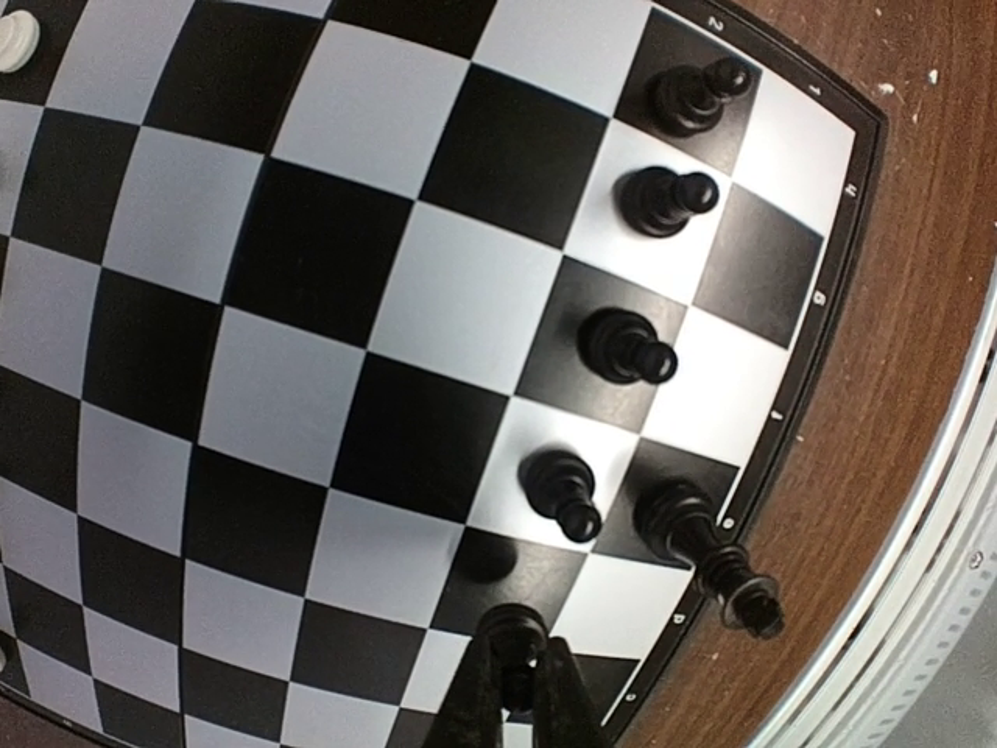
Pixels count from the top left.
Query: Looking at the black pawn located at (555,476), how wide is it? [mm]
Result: 14 millimeters
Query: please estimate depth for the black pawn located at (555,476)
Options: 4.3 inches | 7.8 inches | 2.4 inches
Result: 4.3 inches
